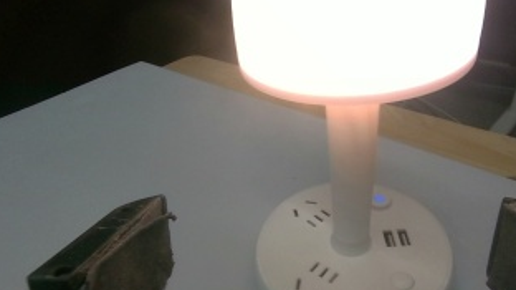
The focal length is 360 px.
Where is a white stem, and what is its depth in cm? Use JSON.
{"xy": [353, 120], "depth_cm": 15.0}
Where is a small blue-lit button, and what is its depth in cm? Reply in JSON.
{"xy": [381, 199], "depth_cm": 23.8}
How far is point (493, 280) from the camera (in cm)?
9.0
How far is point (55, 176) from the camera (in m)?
0.339
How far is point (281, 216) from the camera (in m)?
0.236
